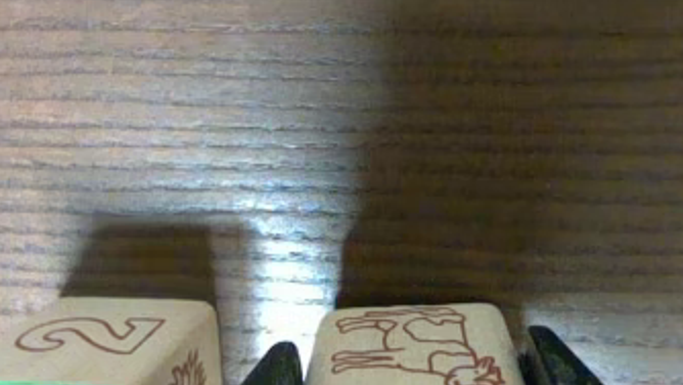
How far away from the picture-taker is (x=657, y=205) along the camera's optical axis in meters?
0.101

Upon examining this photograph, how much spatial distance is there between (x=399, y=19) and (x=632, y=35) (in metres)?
0.036

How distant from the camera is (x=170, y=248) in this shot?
4.64 inches

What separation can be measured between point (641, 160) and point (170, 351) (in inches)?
3.04

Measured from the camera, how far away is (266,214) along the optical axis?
0.371 ft

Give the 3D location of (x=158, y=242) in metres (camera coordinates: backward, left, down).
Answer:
(-0.118, 0.031, 0.008)

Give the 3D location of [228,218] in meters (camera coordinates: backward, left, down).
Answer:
(-0.115, 0.019, 0.004)

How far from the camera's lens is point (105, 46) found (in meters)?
0.112

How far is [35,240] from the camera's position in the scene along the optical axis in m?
0.123

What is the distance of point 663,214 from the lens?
101 mm

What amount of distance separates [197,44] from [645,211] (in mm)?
77

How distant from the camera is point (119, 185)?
11.7 cm

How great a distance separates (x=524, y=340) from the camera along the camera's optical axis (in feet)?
0.359

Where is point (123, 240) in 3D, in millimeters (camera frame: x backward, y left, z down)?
(-119, 37, 8)

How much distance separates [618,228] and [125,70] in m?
0.084

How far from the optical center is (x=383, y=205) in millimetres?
109

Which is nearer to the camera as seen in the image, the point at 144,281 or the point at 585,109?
the point at 585,109

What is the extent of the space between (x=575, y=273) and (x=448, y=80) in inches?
1.47

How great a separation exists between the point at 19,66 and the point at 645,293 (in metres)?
0.111
